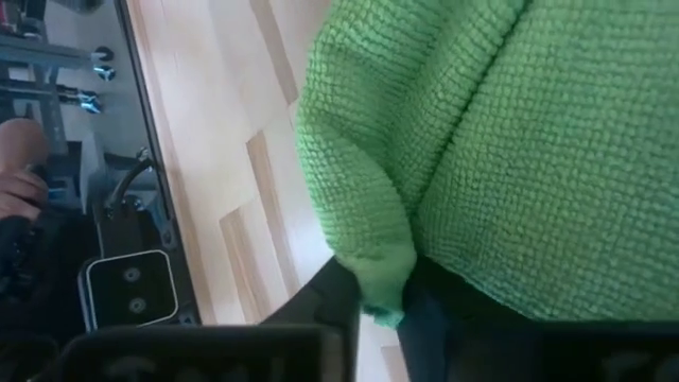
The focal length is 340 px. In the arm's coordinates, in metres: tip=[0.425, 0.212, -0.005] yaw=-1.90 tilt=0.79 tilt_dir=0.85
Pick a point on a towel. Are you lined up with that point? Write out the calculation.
Towel: pixel (370, 249)
Spot straight below the gripper: (385, 246)
Error right in the picture ≈ 0.011 m (measured in the arm's xy plane; from this camera angle, the point appears left of the landing spot)
Error up in the picture ≈ 0.005 m
Picture right, in the arm's axes = (cos(yaw), sin(yaw)) = (cos(-1.90), sin(-1.90)) = (-0.323, -0.946)
Picture up, in the arm's axes = (-sin(yaw), cos(yaw)) = (0.946, -0.323)
Move = error right · picture right + error up · picture up = 0.011 · (-0.323, -0.946) + 0.005 · (0.946, -0.323) = (0.001, -0.012) m
New position = tip + move = (0.425, 0.212) + (0.001, -0.012) = (0.426, 0.200) m
Distance to move = √(0.001² + (-0.012)²) = 0.012 m
Lined up (within 0.02 m)? 0.012 < 0.02, so yes
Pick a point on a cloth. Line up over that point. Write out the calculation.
Cloth: pixel (384, 308)
Spot straight below the gripper: (385, 246)
Error right in the picture ≈ 0.016 m
Error up in the picture ≈ -0.010 m
Picture right, in the arm's axes = (cos(yaw), sin(yaw)) = (cos(-1.90), sin(-1.90)) = (-0.323, -0.946)
Picture up, in the arm's axes = (-sin(yaw), cos(yaw)) = (0.946, -0.323)
Move = error right · picture right + error up · picture up = 0.016 · (-0.323, -0.946) + (-0.010) · (0.946, -0.323) = (-0.015, -0.012) m
New position = tip + move = (0.425, 0.212) + (-0.015, -0.012) = (0.410, 0.200) m
Distance to move = √((-0.015)² + (-0.012)²) = 0.019 m
Already lined up (within 0.02 m)? 0.019 < 0.02, so yes
